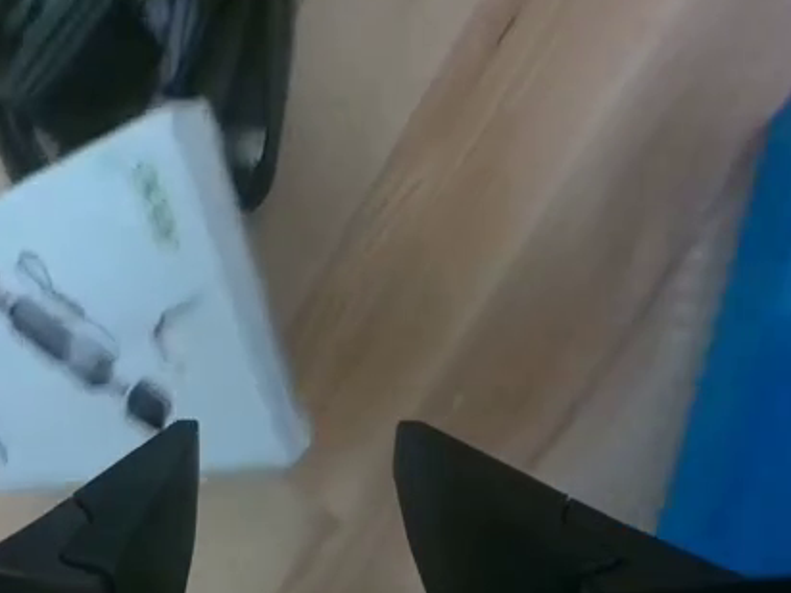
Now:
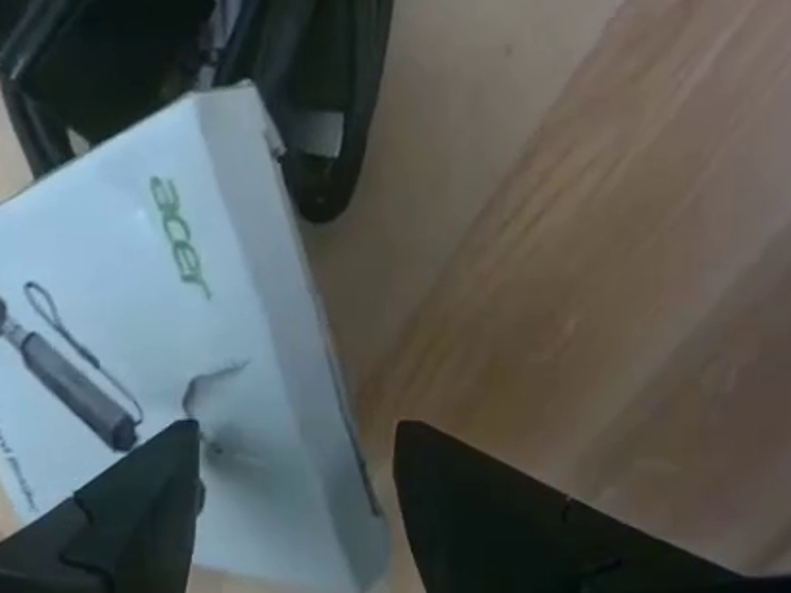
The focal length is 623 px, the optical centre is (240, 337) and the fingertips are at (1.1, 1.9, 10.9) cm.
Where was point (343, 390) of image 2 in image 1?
[275, 318]
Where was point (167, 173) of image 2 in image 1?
[148, 160]
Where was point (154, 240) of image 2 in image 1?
[135, 211]
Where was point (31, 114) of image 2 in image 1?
[12, 127]
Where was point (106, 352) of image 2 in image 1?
[91, 302]
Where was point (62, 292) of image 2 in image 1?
[53, 258]
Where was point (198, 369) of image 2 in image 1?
[167, 303]
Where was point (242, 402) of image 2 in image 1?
[206, 327]
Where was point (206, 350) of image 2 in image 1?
[179, 292]
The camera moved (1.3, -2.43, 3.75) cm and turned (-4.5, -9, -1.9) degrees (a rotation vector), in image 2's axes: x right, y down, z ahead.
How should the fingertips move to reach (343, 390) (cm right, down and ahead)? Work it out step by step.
Same point in image 1: (275, 318)
Lens distortion: small
With the camera's turn undone = (275, 318) rotated by (4.5, 9, 1.9) degrees = (377, 271)
Parallax in y = 271 - 390 = -119 px
Pixels from centre = 271 - 337 = -66 px
Depth = (focal length · move down - pixels from centre · move ahead) / parallax = (623 · (-2.43) - (-66) · 3.75) / (-119) = (-1513.89 - (-247.5)) / (-119) = -1266.39 / (-119) = 10.6 cm
Right of the camera = (x - centre x) · depth / focal length = (343 - 240) · 10.6 / 623 = 1.8 cm
Down from the camera = (y - centre y) · depth / focal length = (390 - 337) · 10.6 / 623 = 0.9 cm
From the fingertips = (right, down, depth) - fingertips = (1.8, 0.9, 10.6) - (1.1, 1.9, 10.9) = (0.7, -1.0, -0.3) cm
If I closed now, would that point be between the fingertips? yes
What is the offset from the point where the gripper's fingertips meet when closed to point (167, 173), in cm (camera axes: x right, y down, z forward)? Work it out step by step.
Same point in image 1: (148, 160)
Lens distortion: small
With the camera's turn undone = (148, 160) rotated by (4.5, 9, 1.9) degrees = (252, 106)
Parallax in x = 252 - 167 = 85 px
Pixels from centre = 252 - 240 = 12 px
Depth = (focal length · move right - pixels from centre · move ahead) / parallax = (623 · 1.3 - 12 · 3.75) / 85 = (809.9 - 45) / 85 = 764.9 / 85 = 9.0 cm
Right of the camera = (x - centre x) · depth / focal length = (167 - 240) · 9.0 / 623 = -1.1 cm
Down from the camera = (y - centre y) · depth / focal length = (173 - 337) · 9.0 / 623 = -2.4 cm
From the fingertips = (right, down, depth) - fingertips = (-1.1, -2.4, 9.0) - (1.1, 1.9, 10.9) = (-2.2, -4.3, -1.9) cm
If I closed now, would that point be between the fingertips? no
